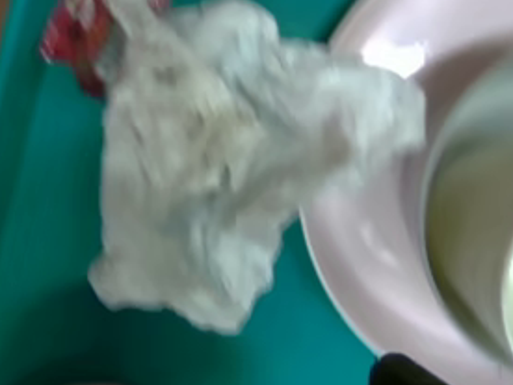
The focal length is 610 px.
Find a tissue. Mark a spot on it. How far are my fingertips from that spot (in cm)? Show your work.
Where the fingertips would meet: pixel (172, 379), depth ≈ 9.5 cm
Tissue: pixel (253, 119), depth ≈ 20.2 cm
Forward = object depth − fingertip depth = 20.2 − 9.5 = 10.7 cm
Right of the fingertips ≈ 2.6 cm
Down from the fingertips ≈ -4.9 cm
Total distance = √(forward² + right² + down²) = √(10.7² + 2.6² + (-4.9)²) = 12.1 cm
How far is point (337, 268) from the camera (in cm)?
22.8
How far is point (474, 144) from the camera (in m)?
0.208
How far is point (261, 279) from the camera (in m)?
0.219
